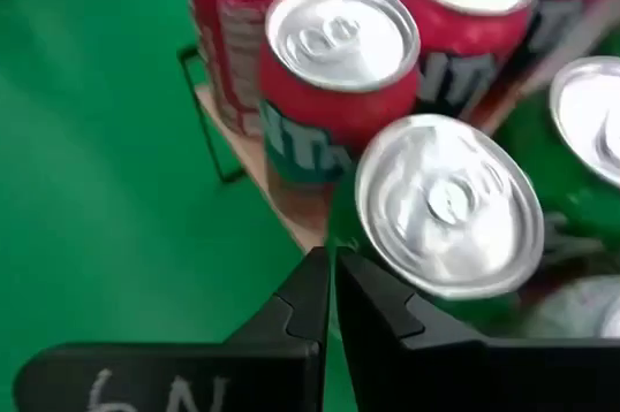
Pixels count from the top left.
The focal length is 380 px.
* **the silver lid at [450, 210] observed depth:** 11 centimetres
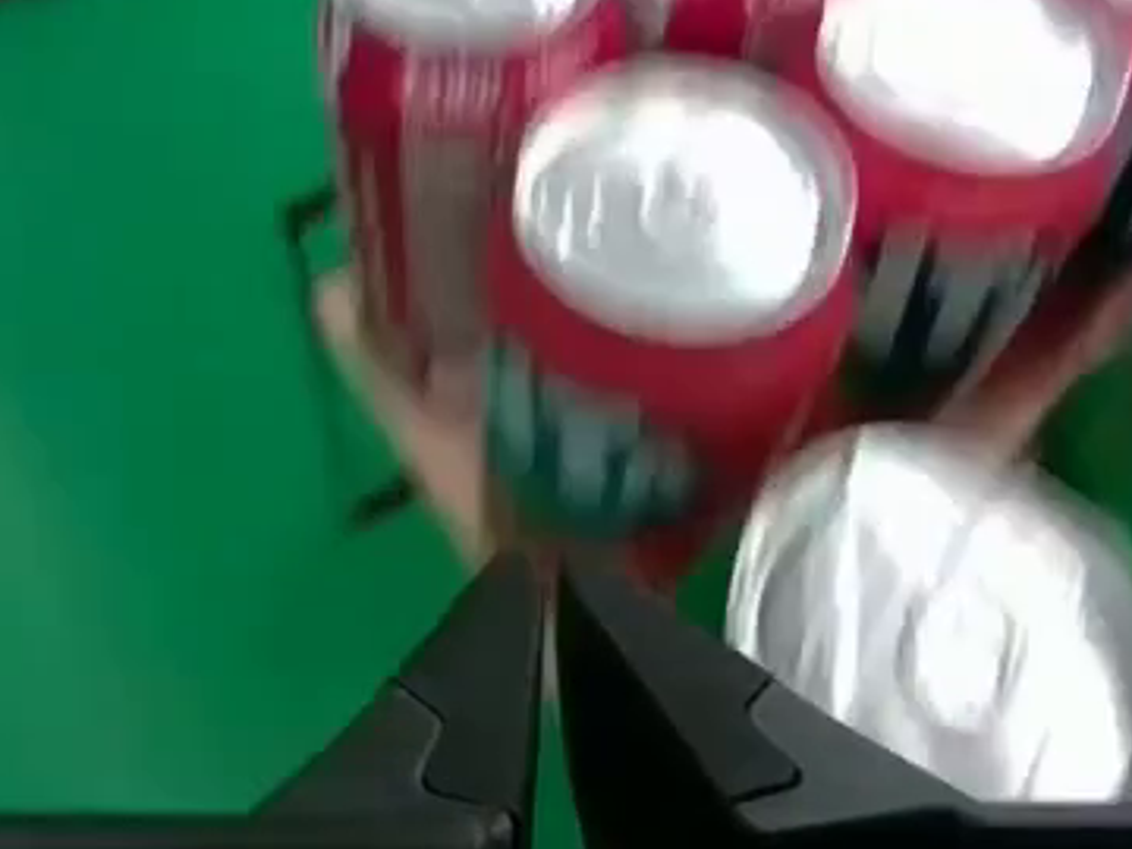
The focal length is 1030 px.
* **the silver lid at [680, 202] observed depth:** 16 centimetres
